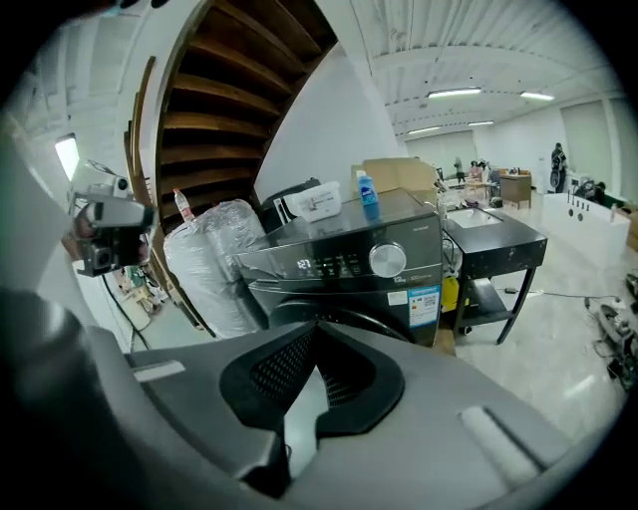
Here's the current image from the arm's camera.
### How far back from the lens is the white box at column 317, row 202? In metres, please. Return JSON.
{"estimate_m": 0.476}

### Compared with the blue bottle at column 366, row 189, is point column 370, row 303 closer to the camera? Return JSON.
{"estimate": true}

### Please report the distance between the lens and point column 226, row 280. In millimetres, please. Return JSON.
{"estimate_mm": 728}

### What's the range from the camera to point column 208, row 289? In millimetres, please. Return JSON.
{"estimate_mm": 721}

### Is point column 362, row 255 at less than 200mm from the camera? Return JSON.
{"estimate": false}

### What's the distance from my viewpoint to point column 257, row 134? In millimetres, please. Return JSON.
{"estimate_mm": 1307}

